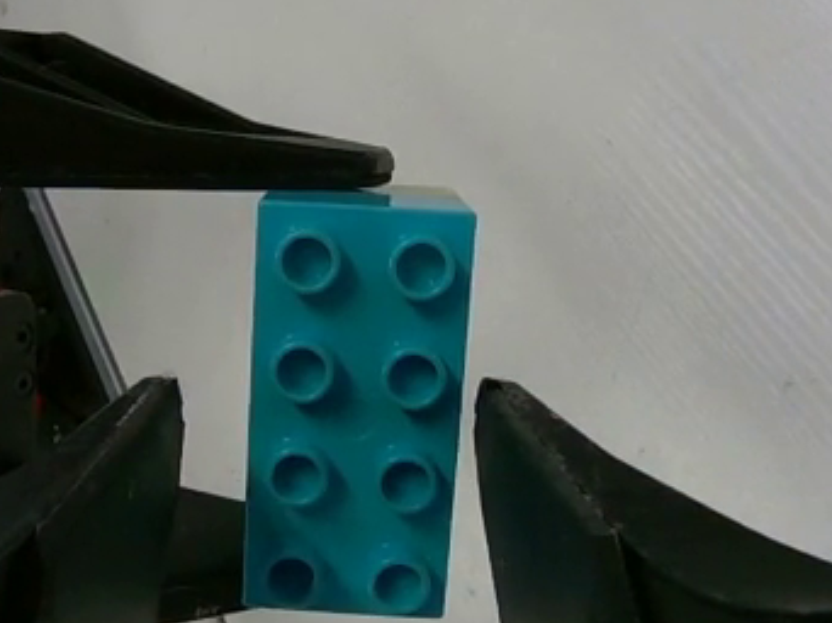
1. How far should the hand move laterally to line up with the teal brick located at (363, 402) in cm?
Approximately 0.6 centimeters right.
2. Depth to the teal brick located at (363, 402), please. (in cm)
Its depth is about 13.8 centimeters.
